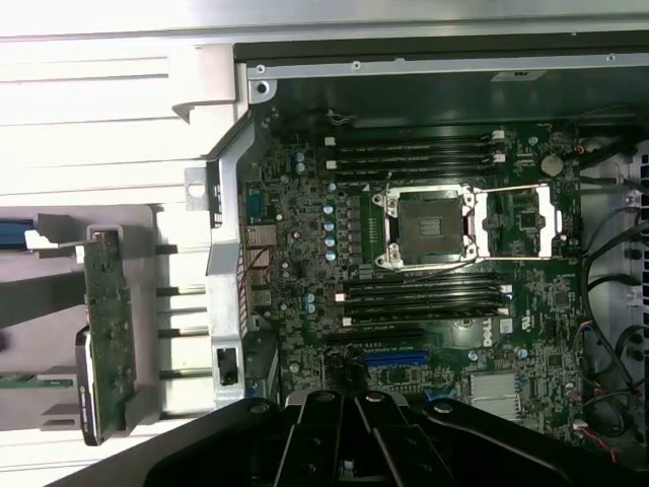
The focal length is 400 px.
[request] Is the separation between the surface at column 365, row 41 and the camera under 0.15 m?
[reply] no
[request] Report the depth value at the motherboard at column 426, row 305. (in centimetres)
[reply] 36.3
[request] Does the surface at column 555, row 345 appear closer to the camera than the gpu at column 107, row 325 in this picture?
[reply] no
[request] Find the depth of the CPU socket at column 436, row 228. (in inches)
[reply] 14.2
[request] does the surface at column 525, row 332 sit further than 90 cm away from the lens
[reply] no
